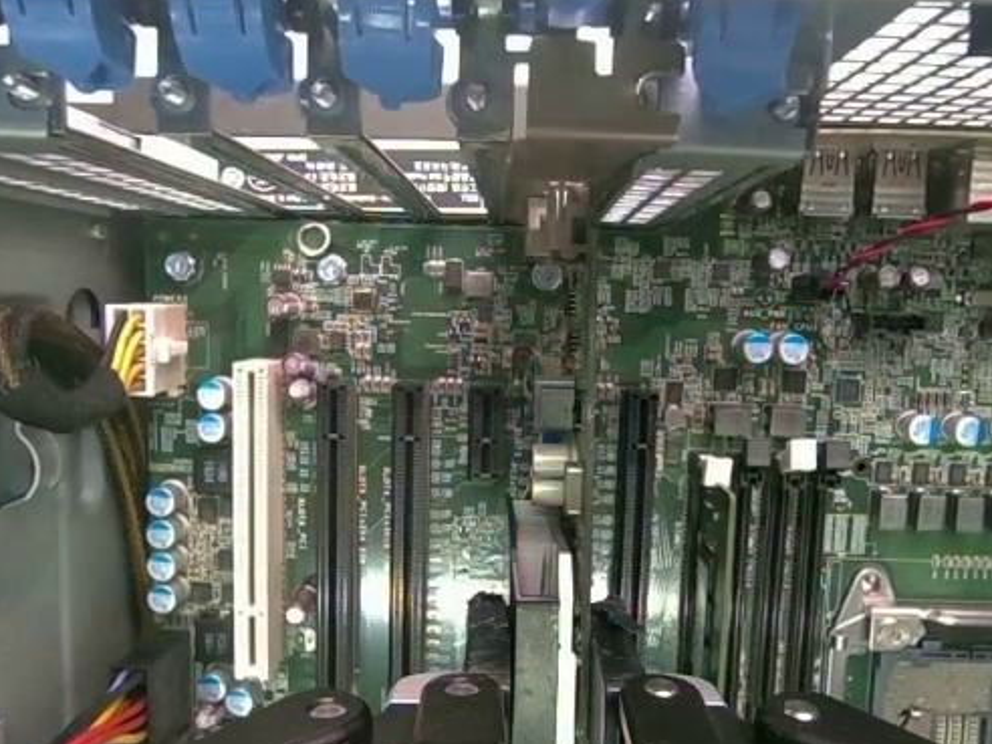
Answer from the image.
Q: What size is the white expansion connector along its longest edge? I need it in cm. Just the number.
A: 8.5
Q: How wide must the gripper open to fit around the white expansion connector? I need it in cm. Just the number.
A: 1.3
Q: Depth to the white expansion connector, please. I need it in cm. Just the number.
A: 21.0
Q: Is it the square silver processor socket or the blue retaining clips that's farther from the camera?
A: square silver processor socket
Q: Please determine how far apart the white expansion connector at pixel (251, 521) and the blue retaining clips at pixel (400, 49) are. I need it in cm. Just the number.
A: 15.0
